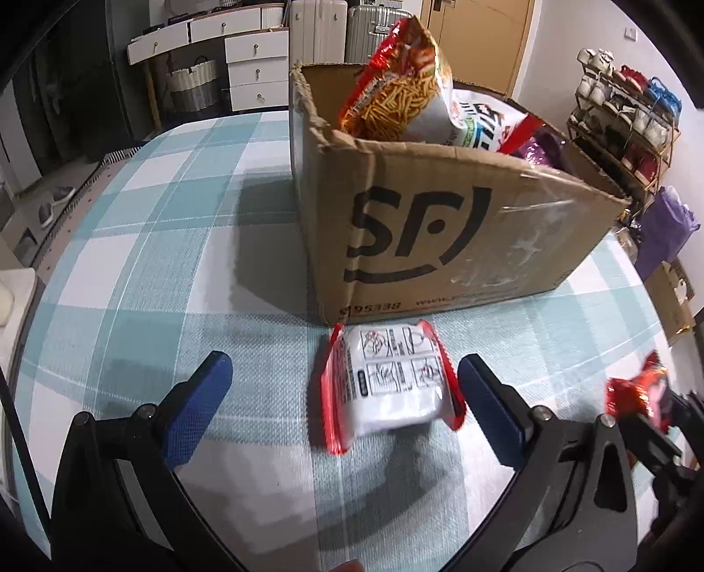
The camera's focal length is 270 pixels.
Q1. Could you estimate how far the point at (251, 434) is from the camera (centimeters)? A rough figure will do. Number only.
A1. 13

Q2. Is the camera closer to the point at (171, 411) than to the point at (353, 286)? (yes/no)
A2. yes

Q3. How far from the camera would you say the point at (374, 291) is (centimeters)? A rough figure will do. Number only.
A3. 14

